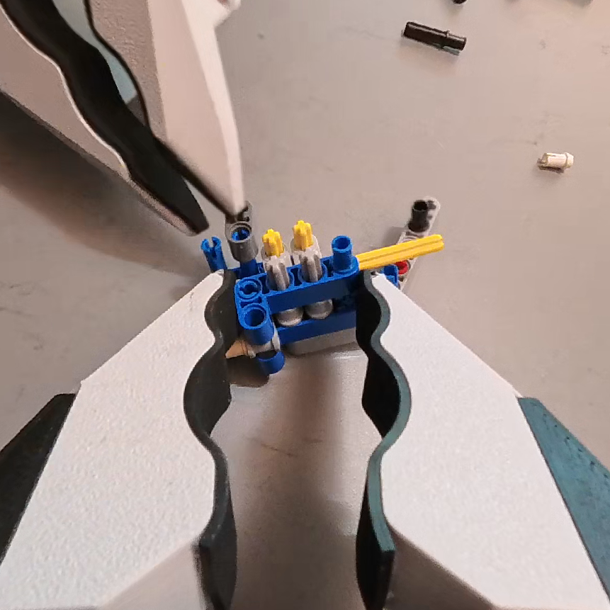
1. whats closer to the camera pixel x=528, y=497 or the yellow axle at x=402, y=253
It's pixel x=528, y=497.
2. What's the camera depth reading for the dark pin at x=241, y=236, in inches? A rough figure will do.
It's roughly 6 inches from the lens.
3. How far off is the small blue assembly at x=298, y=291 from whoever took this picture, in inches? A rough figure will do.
Looks like 5 inches.
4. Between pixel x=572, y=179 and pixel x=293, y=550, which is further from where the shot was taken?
That would be pixel x=572, y=179.
